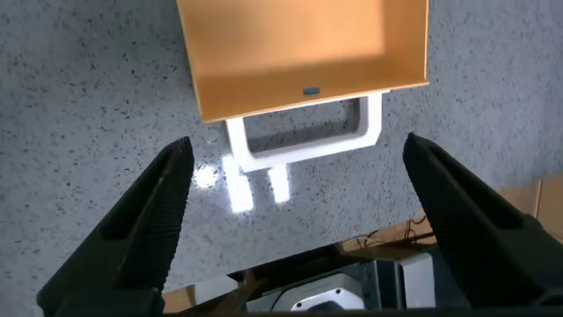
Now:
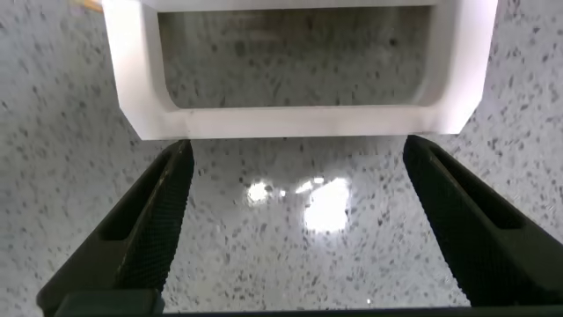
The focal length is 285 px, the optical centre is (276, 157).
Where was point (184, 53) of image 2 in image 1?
[227, 39]
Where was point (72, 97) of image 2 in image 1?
[158, 73]
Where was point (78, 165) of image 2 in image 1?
[164, 118]
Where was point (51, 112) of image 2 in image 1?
[144, 85]
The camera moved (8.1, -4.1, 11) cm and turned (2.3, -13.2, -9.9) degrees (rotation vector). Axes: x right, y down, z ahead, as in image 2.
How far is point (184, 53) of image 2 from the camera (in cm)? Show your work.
In image 1: (227, 39)
Lens distortion: small
Corrected for the turn = (227, 39) rotated by (-2.3, 13.2, 9.9) degrees = (313, 52)
Parallax in x = 313 - 184 = 129 px
Pixels from centre = 313 - 276 = 37 px
Depth = (focal length * move right - pixels from centre * move ahead) / parallax = (285 * 8.1 - 37 * 11) / 129 = (2308.5 - 407) / 129 = 1901.5 / 129 = 14.7 cm
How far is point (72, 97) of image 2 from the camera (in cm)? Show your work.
In image 1: (158, 73)
Lens distortion: small
Corrected for the turn = (158, 73) rotated by (-2.3, 13.2, 9.9) degrees = (244, 78)
Parallax in x = 244 - 72 = 172 px
Pixels from centre = 244 - 276 = -32 px
Depth = (focal length * move right - pixels from centre * move ahead) / parallax = (285 * 8.1 - (-32) * 11) / 172 = (2308.5 - (-352)) / 172 = 2660.5 / 172 = 15.5 cm
